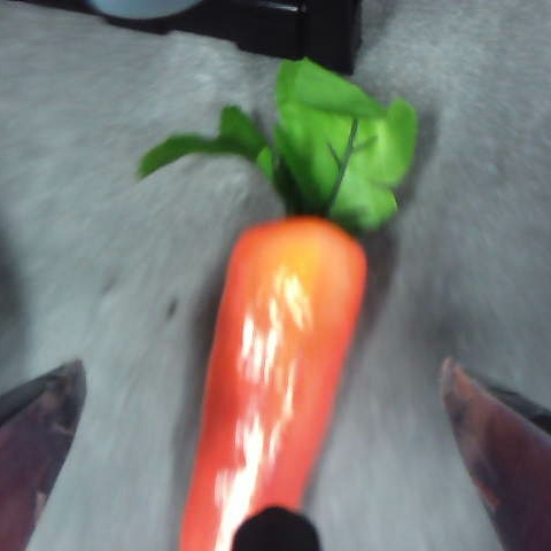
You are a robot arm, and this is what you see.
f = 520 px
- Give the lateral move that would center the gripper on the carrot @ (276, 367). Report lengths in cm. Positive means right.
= +0.2
